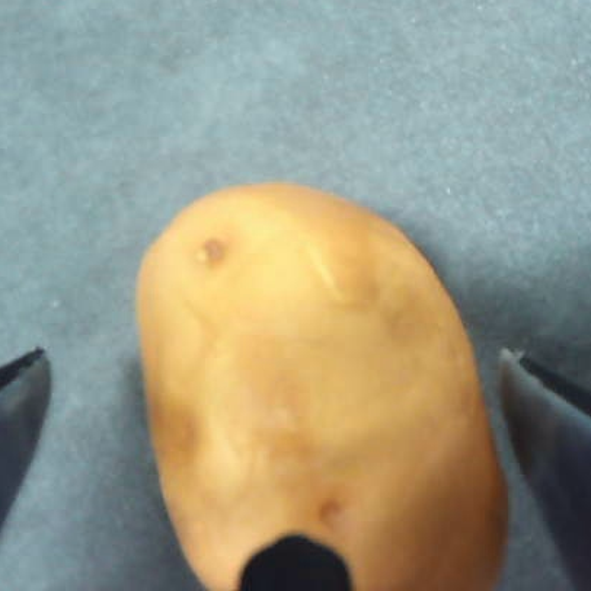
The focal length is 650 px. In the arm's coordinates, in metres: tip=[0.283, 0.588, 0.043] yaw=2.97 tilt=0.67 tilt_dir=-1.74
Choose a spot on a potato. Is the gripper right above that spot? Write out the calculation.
Potato: at (312, 389)
Going straight down, the gripper lands at: (286, 366)
Gap right in the image ≈ 0.004 m
Gap up in the image ≈ -0.006 m
Image right, in the arm's axes = (cos(yaw), sin(yaw)) = (cos(2.97), sin(2.97)) = (-0.985, 0.171)
Image up, in the arm's axes = (-sin(yaw), cos(yaw)) = (-0.171, -0.985)
Move = gap right * image right + gap up * image up = 0.004 * (-0.985, 0.171) + (-0.006) * (-0.171, -0.985) = (-0.003, 0.007) m
New position = tip + move = (0.283, 0.588) + (-0.003, 0.007) = (0.280, 0.595) m
Distance to move = sqrt((-0.003)^2 + 0.007^2) = 0.008 m
Lined up (within 0.02 m)? 0.008 < 0.02, so yes
